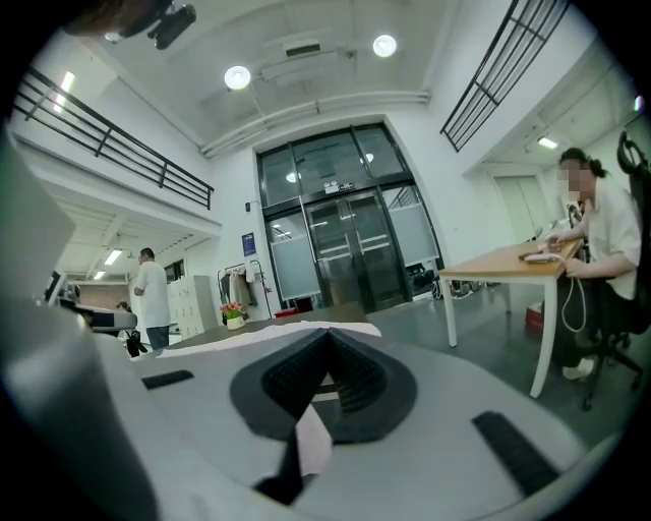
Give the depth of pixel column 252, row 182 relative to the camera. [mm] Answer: ~3075mm
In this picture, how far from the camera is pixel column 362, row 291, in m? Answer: ~2.91m
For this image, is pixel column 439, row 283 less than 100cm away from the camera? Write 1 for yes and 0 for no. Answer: 0
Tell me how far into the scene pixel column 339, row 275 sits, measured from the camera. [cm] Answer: ~299cm
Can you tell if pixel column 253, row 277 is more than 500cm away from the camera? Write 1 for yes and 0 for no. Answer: 0
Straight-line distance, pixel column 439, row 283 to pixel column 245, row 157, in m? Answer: ~5.07m
